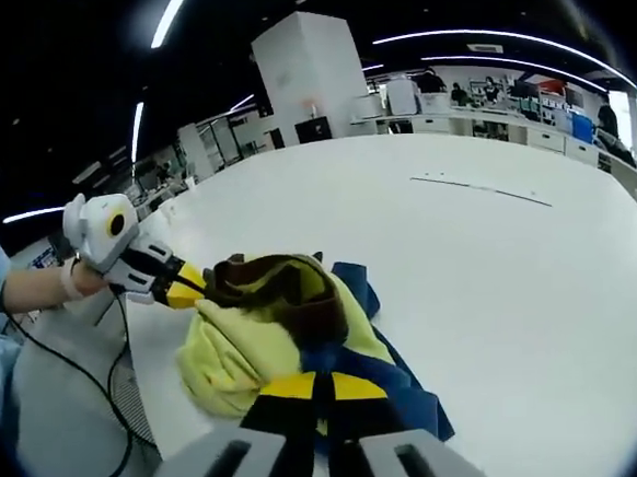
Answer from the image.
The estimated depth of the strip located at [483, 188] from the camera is 33 cm.
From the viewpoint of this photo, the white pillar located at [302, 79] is 224 cm away.
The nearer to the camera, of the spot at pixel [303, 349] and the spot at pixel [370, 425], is the spot at pixel [370, 425].
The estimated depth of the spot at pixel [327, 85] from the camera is 216 cm.
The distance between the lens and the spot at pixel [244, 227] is 44 cm.
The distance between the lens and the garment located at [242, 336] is 14 cm.
